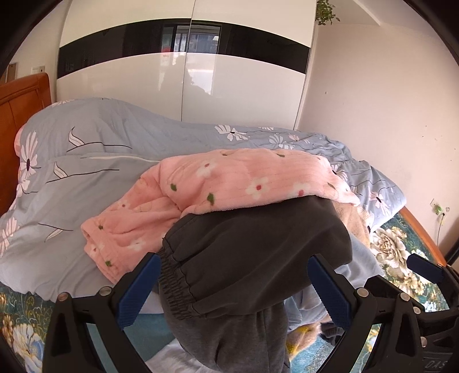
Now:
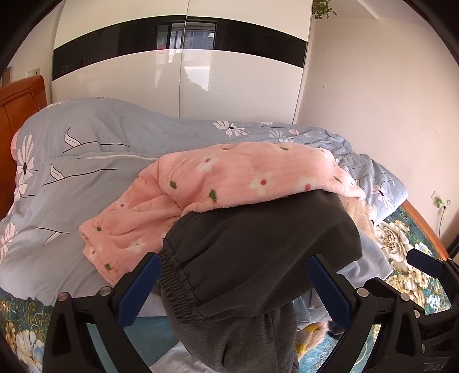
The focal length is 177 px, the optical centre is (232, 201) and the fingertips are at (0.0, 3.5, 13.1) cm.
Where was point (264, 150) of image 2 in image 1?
[262, 157]
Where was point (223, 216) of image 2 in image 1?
[220, 218]
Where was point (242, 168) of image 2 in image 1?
[239, 173]
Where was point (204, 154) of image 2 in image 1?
[204, 159]
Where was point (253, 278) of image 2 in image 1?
[246, 277]
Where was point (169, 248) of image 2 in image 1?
[168, 247]
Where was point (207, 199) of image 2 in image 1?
[205, 202]
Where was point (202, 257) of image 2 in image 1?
[199, 257]
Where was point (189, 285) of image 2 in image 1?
[186, 283]
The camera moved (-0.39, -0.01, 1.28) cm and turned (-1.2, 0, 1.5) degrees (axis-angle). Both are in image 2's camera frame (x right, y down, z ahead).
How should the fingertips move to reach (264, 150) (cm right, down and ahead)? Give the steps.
Same point in image 1: (262, 157)
Lens distortion: small
With the camera's turn undone = (262, 157) rotated by (1.2, 0, -1.5) degrees = (261, 152)
Shift in x = 261 - 264 = -3 px, too small to triangulate
Depth by eye ≈ 25.1 cm
Right of the camera ≈ 4.8 cm
Down from the camera ≈ -7.4 cm
Offset = (right, down, depth) - fingertips = (4.8, -7.4, 25.1) - (0.0, 3.5, 13.1) = (4.8, -10.9, 12.0) cm
Between the fingers? no
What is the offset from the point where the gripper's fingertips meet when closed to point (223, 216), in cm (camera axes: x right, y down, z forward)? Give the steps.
Same point in image 1: (220, 218)
Lens distortion: small
With the camera's turn undone = (220, 218) rotated by (1.2, 0, -1.5) degrees = (220, 215)
Shift in x = 220 - 223 = -3 px, too small to triangulate
Depth by eye ≈ 22.3 cm
Right of the camera ≈ -1.0 cm
Down from the camera ≈ 2.0 cm
Offset = (right, down, depth) - fingertips = (-1.0, 2.0, 22.3) - (0.0, 3.5, 13.1) = (-1.0, -1.5, 9.2) cm
Between the fingers? no
